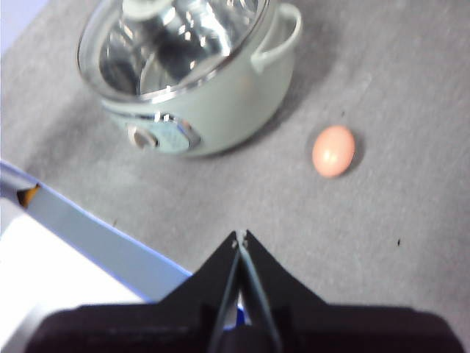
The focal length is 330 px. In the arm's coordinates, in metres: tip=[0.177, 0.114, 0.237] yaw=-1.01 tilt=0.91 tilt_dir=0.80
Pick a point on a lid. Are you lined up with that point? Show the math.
Lid: at (144, 49)
Spot straight below the gripper: (305, 310)
Offset right in the picture ~ -0.194 m
Offset up in the picture ~ 0.349 m
Picture right, in the arm's axes = (cos(yaw), sin(yaw)) = (cos(-1.01), sin(-1.01)) = (0.532, -0.847)
Picture up, in the arm's axes = (-sin(yaw), cos(yaw)) = (0.847, 0.532)
Move = offset right * picture right + offset up * picture up = -0.194 * (0.532, -0.847) + 0.349 * (0.847, 0.532) = (0.192, 0.350) m
New position = tip + move = (0.177, 0.114) + (0.192, 0.350) = (0.369, 0.464) m
Length of the move = sqrt(0.192**2 + 0.350**2) = 0.399 m
Lined up (within 0.02 m)? 0.399 >= 0.02, so no
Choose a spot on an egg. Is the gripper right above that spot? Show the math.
Egg: at (335, 145)
Spot straight below the gripper: (305, 310)
Offset right in the picture ~ 0.050 m
Offset up in the picture ~ 0.156 m
Picture right, in the arm's axes = (cos(yaw), sin(yaw)) = (cos(-1.01), sin(-1.01)) = (0.532, -0.847)
Picture up, in the arm's axes = (-sin(yaw), cos(yaw)) = (0.847, 0.532)
Move = offset right * picture right + offset up * picture up = 0.050 * (0.532, -0.847) + 0.156 * (0.847, 0.532) = (0.159, 0.041) m
New position = tip + move = (0.177, 0.114) + (0.159, 0.041) = (0.336, 0.155) m
Length of the move = sqrt(0.159**2 + 0.041**2) = 0.164 m
Lined up (within 0.02 m)? 0.164 >= 0.02, so no
